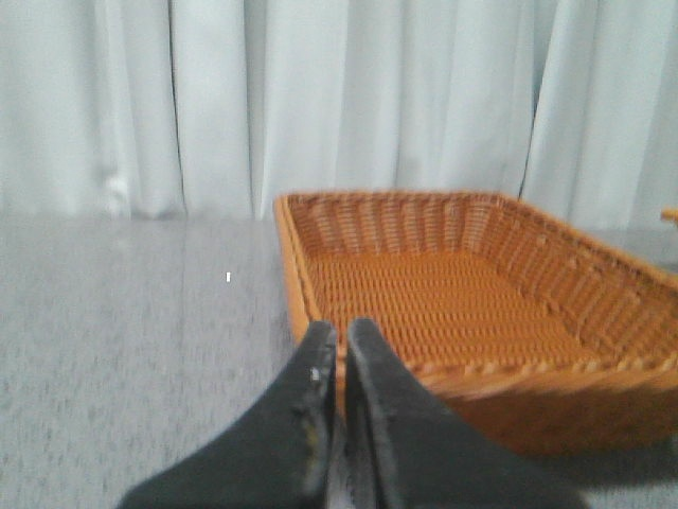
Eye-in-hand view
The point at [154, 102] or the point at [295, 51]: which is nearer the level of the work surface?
point at [154, 102]

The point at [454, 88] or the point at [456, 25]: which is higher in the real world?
point at [456, 25]

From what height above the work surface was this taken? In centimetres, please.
17.8

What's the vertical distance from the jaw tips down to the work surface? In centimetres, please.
11.3

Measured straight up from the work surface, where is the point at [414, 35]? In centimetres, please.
23.1

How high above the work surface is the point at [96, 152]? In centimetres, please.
7.8

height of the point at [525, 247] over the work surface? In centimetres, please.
4.2

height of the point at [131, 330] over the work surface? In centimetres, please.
0.0

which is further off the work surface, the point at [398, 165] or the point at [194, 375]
point at [398, 165]

